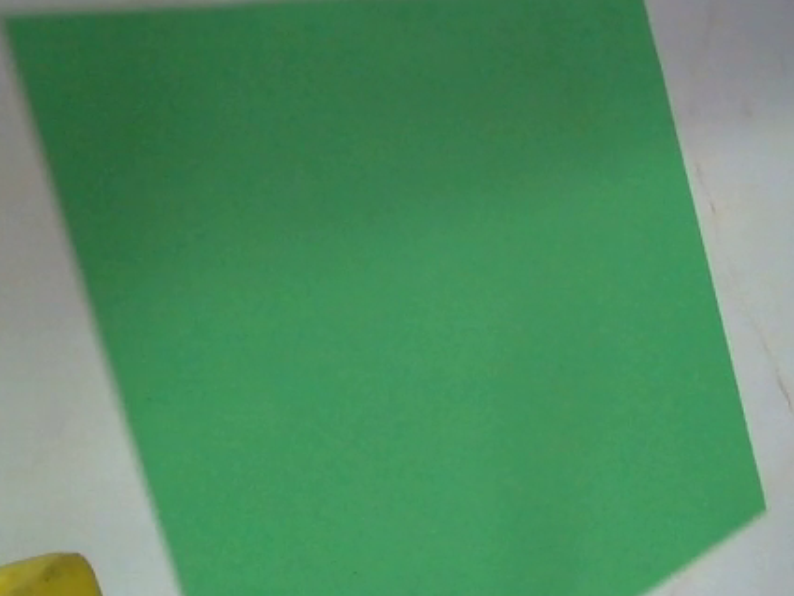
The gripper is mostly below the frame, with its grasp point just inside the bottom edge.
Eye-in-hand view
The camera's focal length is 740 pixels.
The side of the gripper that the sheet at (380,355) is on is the left.
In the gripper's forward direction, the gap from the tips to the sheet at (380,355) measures 4.0 in.
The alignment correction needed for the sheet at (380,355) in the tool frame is 0.9 in to the left and 0.8 in down.
